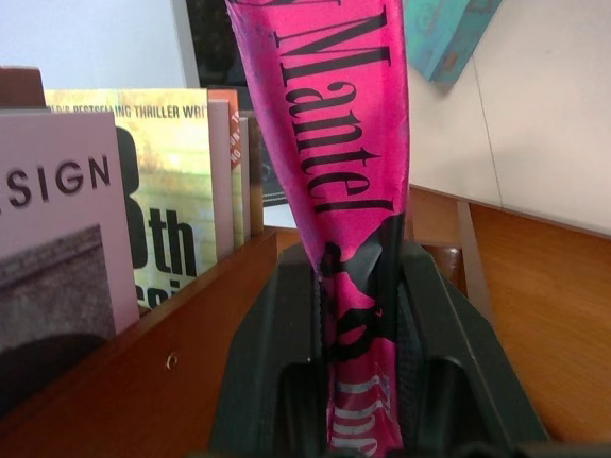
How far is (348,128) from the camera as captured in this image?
0.070 meters

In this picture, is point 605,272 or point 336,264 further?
point 605,272

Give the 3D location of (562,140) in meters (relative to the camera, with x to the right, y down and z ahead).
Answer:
(0.175, -0.060, 0.281)

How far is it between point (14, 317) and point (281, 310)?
0.090 metres

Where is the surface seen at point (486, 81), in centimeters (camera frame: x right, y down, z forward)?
(14.3, -11.8, 32.9)

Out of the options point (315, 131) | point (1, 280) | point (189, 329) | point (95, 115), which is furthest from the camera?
point (189, 329)

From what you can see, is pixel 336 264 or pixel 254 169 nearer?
pixel 336 264

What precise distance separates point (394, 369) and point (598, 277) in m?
0.259

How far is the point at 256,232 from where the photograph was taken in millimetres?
271

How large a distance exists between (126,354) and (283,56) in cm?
12.5

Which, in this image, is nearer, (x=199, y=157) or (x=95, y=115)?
(x=95, y=115)

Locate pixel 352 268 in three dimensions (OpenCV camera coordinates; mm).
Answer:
(8, 7, 73)

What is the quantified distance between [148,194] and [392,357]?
6.89 inches

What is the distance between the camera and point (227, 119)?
21.9 cm

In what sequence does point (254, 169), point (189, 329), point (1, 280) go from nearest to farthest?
1. point (1, 280)
2. point (189, 329)
3. point (254, 169)

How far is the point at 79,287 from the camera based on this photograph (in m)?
0.136

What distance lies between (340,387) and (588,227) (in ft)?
0.880

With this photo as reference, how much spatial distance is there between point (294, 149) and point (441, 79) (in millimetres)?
317

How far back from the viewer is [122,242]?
6.15 inches

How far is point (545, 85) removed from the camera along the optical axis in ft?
0.937

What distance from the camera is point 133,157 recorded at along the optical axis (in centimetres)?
21.4

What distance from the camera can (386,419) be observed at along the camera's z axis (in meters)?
0.083

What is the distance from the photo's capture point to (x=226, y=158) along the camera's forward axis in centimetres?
22.3
